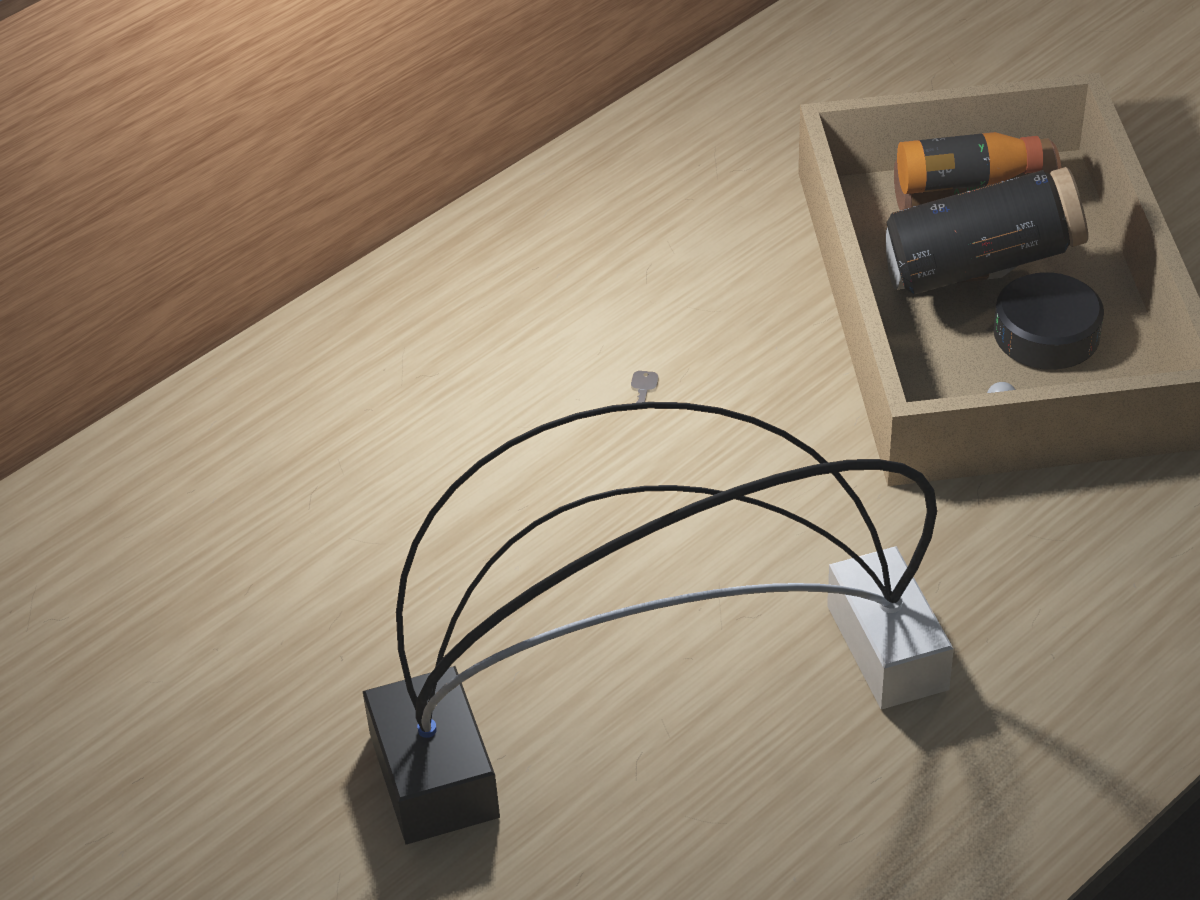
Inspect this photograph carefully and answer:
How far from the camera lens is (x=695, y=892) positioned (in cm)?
158.7

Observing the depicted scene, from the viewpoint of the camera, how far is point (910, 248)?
187.8cm

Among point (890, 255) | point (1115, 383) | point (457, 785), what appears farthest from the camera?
point (890, 255)

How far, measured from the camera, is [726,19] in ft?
7.365

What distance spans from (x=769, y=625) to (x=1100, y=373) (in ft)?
1.216

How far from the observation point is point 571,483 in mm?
1850

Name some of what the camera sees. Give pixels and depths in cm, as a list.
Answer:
- can [1048, 320]: 190.1 cm
- bottle [965, 161]: 197.0 cm

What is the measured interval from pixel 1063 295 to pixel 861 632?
1.292ft

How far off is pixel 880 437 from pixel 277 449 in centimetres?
47.1

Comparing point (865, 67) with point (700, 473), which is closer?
point (700, 473)

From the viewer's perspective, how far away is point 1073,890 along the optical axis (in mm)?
1577

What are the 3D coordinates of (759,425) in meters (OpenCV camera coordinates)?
(0.106, -0.016, 1.593)

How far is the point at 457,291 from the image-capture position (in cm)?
200.8

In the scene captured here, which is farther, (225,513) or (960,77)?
(960,77)

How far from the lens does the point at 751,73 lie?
7.219 ft

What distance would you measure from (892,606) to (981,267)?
13.41 inches

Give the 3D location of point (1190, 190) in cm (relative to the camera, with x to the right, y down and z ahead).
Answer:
(50.7, -22.3, 206.3)

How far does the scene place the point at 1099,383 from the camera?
5.897ft
